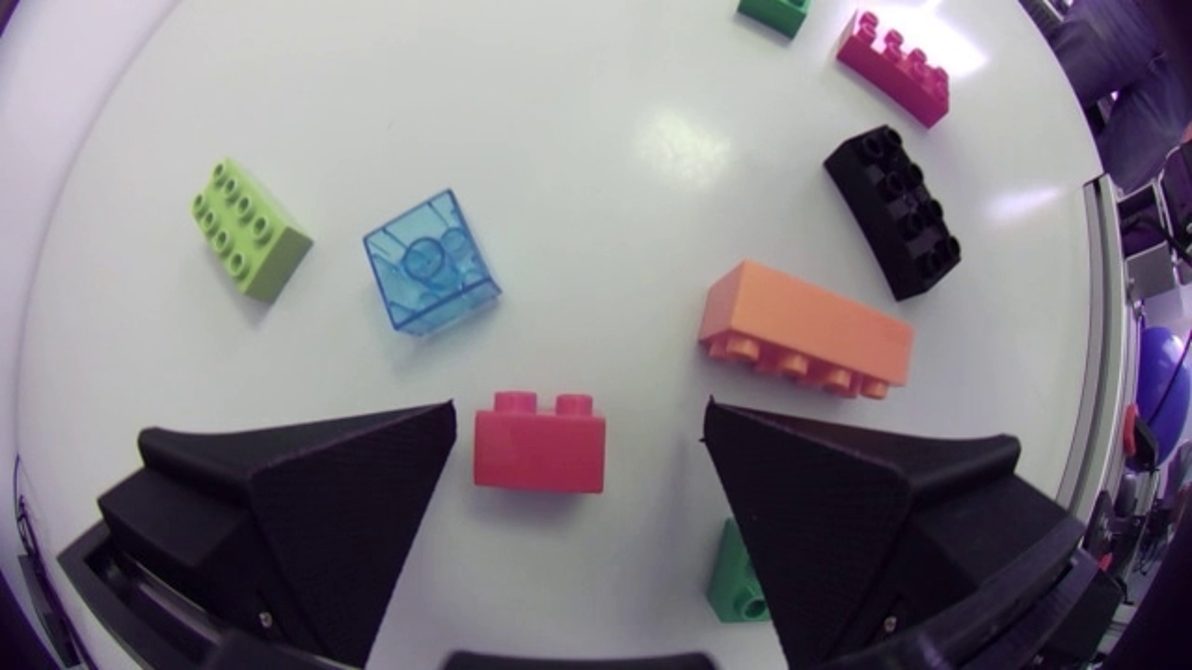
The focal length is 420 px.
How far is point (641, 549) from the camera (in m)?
0.118
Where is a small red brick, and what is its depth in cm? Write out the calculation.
Position in the image: (541, 443)
Edges: (473, 439), (603, 444)
Apparent size = √((603 − 473)² + (444 − 439)²) = 130 px
Actual size ≈ 3.1 cm
Distance from the camera = focal length × actual size / apparent size = 420 × 3.1 / 130 = 10.0 cm
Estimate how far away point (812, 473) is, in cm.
5.7
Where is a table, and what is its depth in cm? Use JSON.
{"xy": [615, 168], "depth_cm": 14.1}
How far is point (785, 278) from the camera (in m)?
0.102
